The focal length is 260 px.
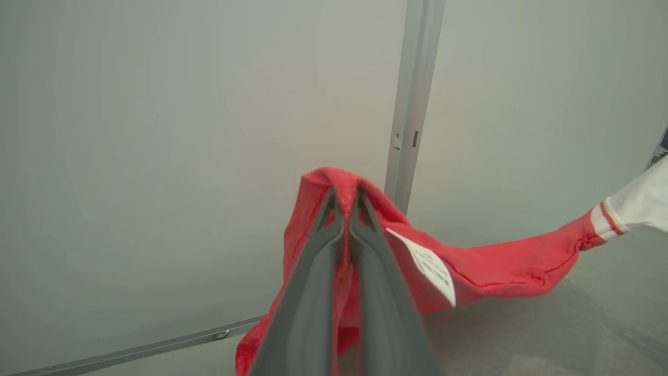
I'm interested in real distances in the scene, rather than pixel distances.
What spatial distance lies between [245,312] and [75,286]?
0.312m

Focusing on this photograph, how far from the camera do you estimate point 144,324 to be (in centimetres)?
48.3

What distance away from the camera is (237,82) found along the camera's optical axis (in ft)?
1.273

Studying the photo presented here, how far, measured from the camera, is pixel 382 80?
455 mm

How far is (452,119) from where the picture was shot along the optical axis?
53.3 cm

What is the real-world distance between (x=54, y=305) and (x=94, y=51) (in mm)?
459

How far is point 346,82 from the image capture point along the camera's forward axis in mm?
437

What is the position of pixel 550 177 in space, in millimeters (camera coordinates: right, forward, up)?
(625, 713, 5)

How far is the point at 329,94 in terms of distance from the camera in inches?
17.19

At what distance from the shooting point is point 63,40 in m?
0.306

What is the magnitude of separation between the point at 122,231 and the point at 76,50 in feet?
0.924

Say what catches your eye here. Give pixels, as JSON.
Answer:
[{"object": "garment", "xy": [496, 266]}]

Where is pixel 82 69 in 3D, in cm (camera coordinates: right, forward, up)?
(-33.8, 32.4, 14.8)

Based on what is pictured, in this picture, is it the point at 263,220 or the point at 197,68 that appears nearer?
the point at 197,68

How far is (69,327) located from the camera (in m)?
0.442

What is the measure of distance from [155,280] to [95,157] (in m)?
0.251

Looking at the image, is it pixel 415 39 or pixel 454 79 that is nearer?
pixel 415 39

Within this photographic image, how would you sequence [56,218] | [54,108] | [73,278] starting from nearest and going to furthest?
1. [54,108]
2. [56,218]
3. [73,278]
